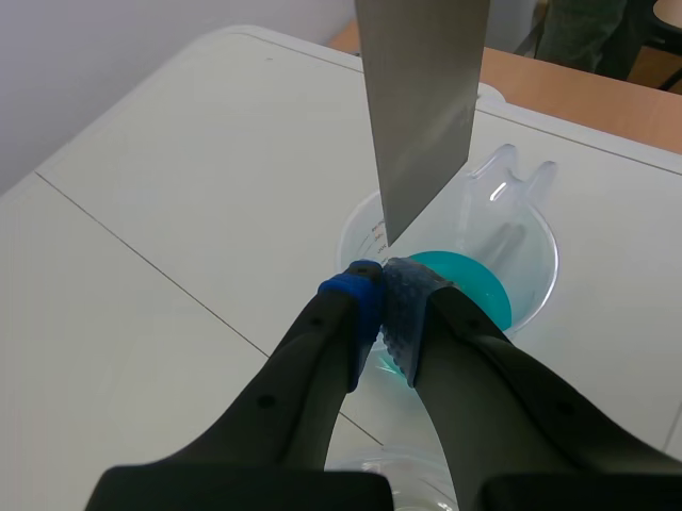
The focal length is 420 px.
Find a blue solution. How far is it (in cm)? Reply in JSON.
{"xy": [458, 268], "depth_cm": 24.8}
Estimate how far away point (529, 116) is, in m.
0.345
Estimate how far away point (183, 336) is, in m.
0.298
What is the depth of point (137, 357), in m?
0.296
